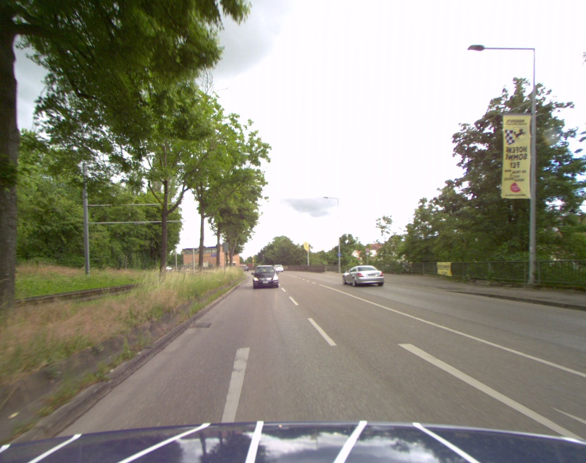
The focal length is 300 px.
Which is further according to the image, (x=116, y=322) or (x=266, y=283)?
(x=266, y=283)

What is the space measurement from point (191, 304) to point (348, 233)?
176ft

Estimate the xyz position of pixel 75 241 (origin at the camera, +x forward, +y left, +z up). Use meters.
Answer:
(27.79, 21.38, -0.89)

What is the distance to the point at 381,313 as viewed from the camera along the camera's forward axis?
987 centimetres

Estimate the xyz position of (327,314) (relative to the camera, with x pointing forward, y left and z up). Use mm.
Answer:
(9981, -1100, -2767)

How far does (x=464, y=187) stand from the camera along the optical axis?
18.1 metres

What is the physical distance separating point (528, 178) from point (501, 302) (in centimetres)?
638

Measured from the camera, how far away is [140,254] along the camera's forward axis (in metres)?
43.0

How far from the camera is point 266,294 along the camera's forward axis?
54.8ft

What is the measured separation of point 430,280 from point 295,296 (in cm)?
1251

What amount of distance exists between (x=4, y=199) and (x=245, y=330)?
222 inches

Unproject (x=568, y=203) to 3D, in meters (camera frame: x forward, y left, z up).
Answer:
(18.04, -14.31, 1.30)

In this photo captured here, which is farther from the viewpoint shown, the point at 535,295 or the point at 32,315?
the point at 535,295

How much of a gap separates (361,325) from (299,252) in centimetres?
6793

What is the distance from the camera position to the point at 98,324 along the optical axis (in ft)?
16.0

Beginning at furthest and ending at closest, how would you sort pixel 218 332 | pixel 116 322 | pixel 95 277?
pixel 95 277 → pixel 218 332 → pixel 116 322

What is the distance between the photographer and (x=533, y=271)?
14255 millimetres

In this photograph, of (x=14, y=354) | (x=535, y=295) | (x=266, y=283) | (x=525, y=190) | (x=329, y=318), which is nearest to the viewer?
(x=14, y=354)

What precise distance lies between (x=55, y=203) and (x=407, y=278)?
3207cm

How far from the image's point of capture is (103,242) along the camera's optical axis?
102 feet

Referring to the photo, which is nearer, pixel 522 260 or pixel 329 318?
pixel 329 318

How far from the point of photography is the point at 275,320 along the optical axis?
8962 mm

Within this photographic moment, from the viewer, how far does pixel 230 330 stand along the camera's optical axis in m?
7.67
